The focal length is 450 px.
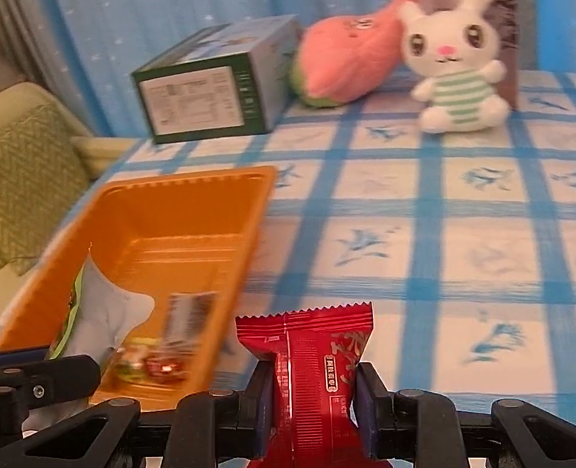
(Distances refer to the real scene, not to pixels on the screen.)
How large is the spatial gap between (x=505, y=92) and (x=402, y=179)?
23.7 centimetres

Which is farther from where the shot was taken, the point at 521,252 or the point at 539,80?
the point at 539,80

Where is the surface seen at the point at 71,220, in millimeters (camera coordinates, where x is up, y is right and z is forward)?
(22, -299, 580)

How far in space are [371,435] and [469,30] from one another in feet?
1.724

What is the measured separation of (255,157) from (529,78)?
49.0 centimetres

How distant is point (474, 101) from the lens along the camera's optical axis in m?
0.512

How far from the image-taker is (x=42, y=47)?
4.230 feet

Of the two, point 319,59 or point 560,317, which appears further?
point 319,59

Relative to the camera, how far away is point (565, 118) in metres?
0.542

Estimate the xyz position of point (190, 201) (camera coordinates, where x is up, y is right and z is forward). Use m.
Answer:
(0.035, -0.103, 0.475)

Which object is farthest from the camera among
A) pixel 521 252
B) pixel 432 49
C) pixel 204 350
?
pixel 432 49

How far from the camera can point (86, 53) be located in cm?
128.0

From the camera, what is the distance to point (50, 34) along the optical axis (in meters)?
1.251

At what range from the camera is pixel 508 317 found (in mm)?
325

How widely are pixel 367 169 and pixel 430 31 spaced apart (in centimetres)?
19.5

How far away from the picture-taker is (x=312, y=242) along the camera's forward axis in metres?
0.446

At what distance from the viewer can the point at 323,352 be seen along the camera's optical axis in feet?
0.447

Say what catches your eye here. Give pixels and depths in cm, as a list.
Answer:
- blue-checked tablecloth (497, 209): 42.3 cm
- red snack packet (312, 384): 12.9 cm
